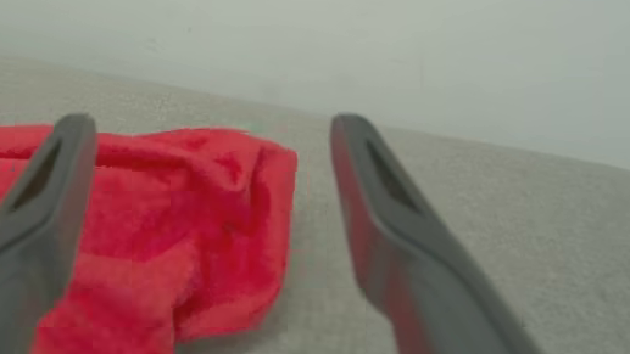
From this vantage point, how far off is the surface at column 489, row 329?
Depth: 7.3 cm.
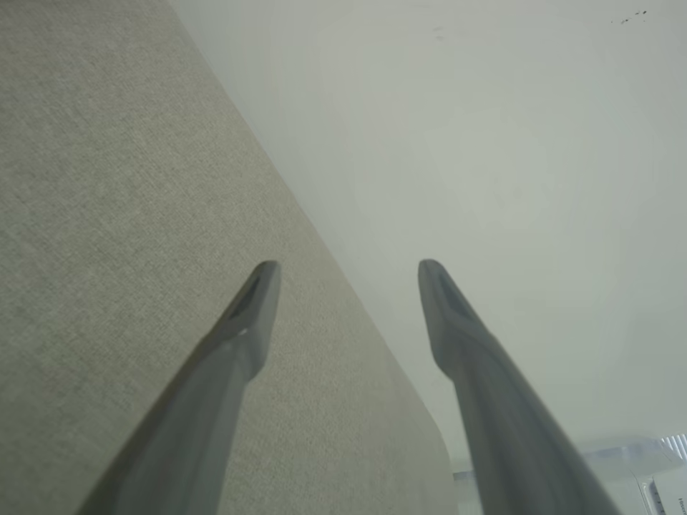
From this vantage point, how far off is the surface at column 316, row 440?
Depth: 29.2 cm.
